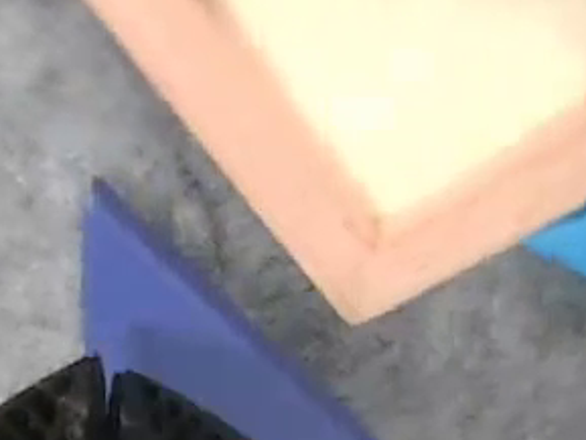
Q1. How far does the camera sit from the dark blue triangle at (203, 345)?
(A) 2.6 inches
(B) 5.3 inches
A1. B

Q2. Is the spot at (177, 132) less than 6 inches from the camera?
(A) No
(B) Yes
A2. B

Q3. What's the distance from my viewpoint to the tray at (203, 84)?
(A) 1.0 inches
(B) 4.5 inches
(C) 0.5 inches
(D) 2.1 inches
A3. B

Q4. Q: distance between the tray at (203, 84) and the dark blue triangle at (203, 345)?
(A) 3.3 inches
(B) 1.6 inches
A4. B

